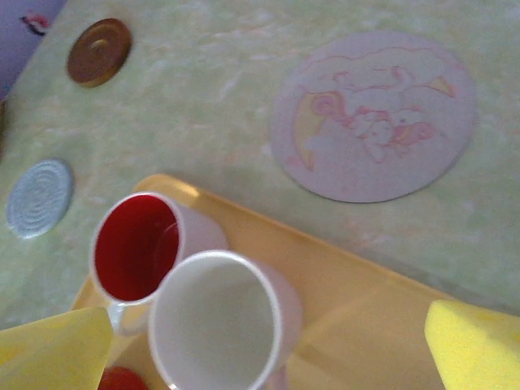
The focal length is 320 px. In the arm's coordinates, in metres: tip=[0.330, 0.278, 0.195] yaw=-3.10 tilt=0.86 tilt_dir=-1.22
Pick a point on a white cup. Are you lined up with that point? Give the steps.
White cup: pixel (213, 325)
Spot straight below the gripper: (344, 317)
Error right in the image: about -0.088 m
Error up in the image: about -0.003 m
Image right, in the arm's axes = (cos(yaw), sin(yaw)) = (cos(-3.10), sin(-3.10)) = (-0.999, -0.042)
Image up, in the arm's axes = (-sin(yaw), cos(yaw)) = (0.042, -0.999)
Move = error right * image right + error up * image up = -0.088 * (-0.999, -0.042) + (-0.003) * (0.042, -0.999) = (0.088, 0.007) m
Target = tip + move = (0.330, 0.278) + (0.088, 0.007) = (0.418, 0.285) m
Distance to move = sqrt(0.088^2 + 0.007^2) = 0.088 m
Lined up (within 0.02 m)? 0.088 >= 0.02, so no
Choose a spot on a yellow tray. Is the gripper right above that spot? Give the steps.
Yellow tray: pixel (357, 284)
Spot straight below the gripper: (344, 317)
Error right in the image: about 0.014 m
Error up in the image: about 0.024 m
Image right, in the arm's axes = (cos(yaw), sin(yaw)) = (cos(-3.10), sin(-3.10)) = (-0.999, -0.042)
Image up, in the arm's axes = (-sin(yaw), cos(yaw)) = (0.042, -0.999)
Move = error right * image right + error up * image up = 0.014 * (-0.999, -0.042) + 0.024 * (0.042, -0.999) = (-0.013, -0.025) m
Target = tip + move = (0.330, 0.278) + (-0.013, -0.025) = (0.317, 0.253) m
Distance to move = sqrt((-0.013)^2 + (-0.025)^2) = 0.028 m
Lined up (within 0.02 m)? 0.028 >= 0.02, so no
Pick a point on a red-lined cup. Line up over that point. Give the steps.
Red-lined cup: pixel (134, 244)
Spot straight below the gripper: (344, 317)
Error right in the image: about -0.169 m
Error up in the image: about 0.065 m
Image right, in the arm's axes = (cos(yaw), sin(yaw)) = (cos(-3.10), sin(-3.10)) = (-0.999, -0.042)
Image up, in the arm's axes = (-sin(yaw), cos(yaw)) = (0.042, -0.999)
Move = error right * image right + error up * image up = -0.169 * (-0.999, -0.042) + 0.065 * (0.042, -0.999) = (0.172, -0.058) m
Target = tip + move = (0.330, 0.278) + (0.172, -0.058) = (0.502, 0.220) m
Distance to move = sqrt(0.172^2 + (-0.058)^2) = 0.182 m
Already lined up (within 0.02 m)? 0.182 >= 0.02, so no
